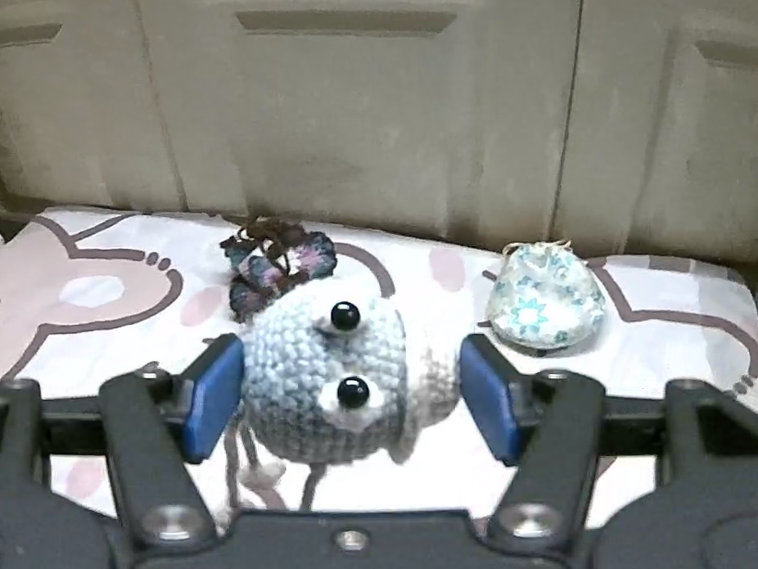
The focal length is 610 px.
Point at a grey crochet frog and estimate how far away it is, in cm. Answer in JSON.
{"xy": [341, 380], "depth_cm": 12.1}
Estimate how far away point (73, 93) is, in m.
0.528
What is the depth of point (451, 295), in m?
0.475
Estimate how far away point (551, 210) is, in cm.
48.7
